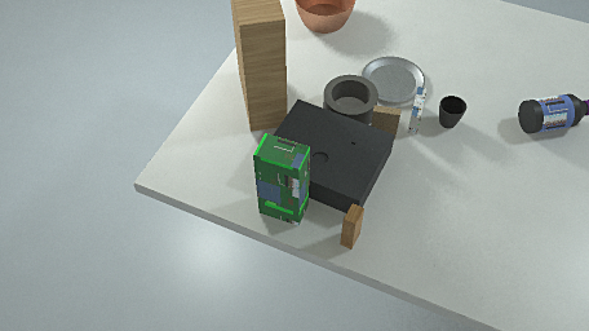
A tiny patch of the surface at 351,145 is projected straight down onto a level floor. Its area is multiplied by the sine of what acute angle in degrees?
90

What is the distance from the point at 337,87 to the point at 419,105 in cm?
16.4

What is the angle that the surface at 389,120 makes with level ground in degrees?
89

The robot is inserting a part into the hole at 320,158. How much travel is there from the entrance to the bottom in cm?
0.6

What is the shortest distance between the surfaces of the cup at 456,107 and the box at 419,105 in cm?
2.9

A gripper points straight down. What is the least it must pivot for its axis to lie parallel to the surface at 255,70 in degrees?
0

